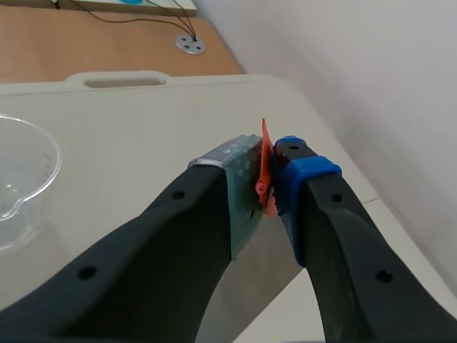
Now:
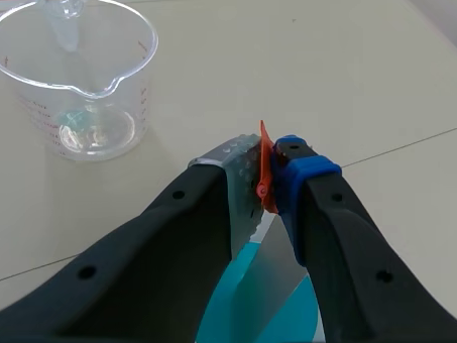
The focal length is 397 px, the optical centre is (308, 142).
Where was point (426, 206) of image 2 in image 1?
[289, 290]
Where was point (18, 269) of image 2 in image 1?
out of view
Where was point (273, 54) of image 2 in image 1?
[173, 148]
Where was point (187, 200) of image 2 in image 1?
on the gripper
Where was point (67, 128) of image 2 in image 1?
out of view
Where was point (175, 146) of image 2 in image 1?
[70, 240]
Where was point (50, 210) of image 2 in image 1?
out of view
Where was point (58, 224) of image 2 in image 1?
out of view
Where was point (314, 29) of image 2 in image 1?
[213, 123]
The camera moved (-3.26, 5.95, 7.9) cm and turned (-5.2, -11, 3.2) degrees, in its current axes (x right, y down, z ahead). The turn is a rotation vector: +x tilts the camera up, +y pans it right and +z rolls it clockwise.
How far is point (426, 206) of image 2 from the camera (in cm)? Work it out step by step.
In image 1: (289, 290)
Lens distortion: small
With the camera's turn undone = (289, 290) rotated by (5.2, 11, -3.2) degrees = (372, 250)
Disparity in x = 372 − 426 = -54 px
Pixels from centre = 372 − 308 = 64 px
Depth = (focal length × move right − pixels from centre × move ahead) / disparity = (397 × (-3.26) − 64 × 7.9) / (-54) = (-1294.22 − 505.6) / (-54) = -1799.82 / (-54) = 33.3 cm
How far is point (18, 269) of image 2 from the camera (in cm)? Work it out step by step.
In image 1: out of view, so can't triangulate
Depth ≈ 22.6 cm
